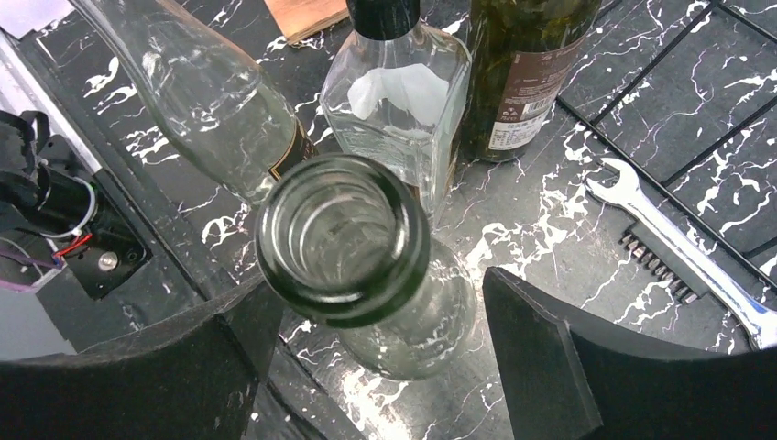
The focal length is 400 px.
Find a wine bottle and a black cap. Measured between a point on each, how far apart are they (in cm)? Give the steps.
Wine bottle: at (219, 110), depth ~ 23.2 cm
Black cap: at (384, 22), depth ~ 15.1 cm
Gap in the image plane ~ 9.8 cm
Depth gap = 23.2 - 15.1 = 8.1 cm
Distance = sqrt(gap in the image plane**2 + depth gap**2) = sqrt(9.8**2 + 8.1**2) = 12.7 cm
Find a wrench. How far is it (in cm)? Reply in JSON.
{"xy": [624, 194], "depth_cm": 35.5}
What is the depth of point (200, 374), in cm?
8.2
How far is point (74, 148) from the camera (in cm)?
44.1
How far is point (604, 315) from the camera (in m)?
0.34
